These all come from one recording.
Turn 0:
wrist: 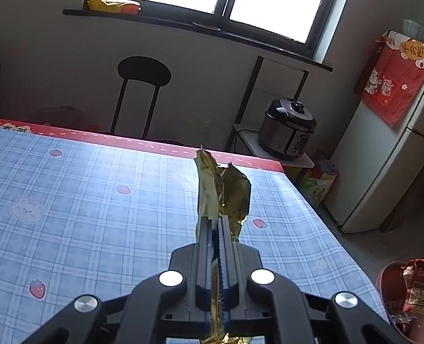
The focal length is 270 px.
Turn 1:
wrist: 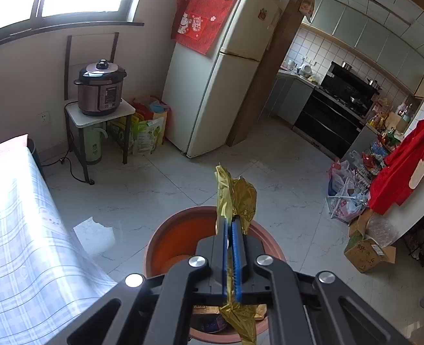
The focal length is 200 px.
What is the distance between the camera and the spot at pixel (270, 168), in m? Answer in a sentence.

I'd say 1.87 metres.

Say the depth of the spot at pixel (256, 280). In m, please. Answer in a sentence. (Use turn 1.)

I'd estimate 0.07 metres.

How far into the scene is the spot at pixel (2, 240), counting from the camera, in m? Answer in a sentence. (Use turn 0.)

That's 0.31 metres.

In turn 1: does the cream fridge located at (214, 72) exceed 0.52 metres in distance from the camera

yes

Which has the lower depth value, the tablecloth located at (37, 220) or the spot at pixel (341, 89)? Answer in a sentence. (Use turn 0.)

The tablecloth located at (37, 220) is nearer.

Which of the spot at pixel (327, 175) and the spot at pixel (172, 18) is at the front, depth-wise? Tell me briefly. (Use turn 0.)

The spot at pixel (172, 18), by the look of it.

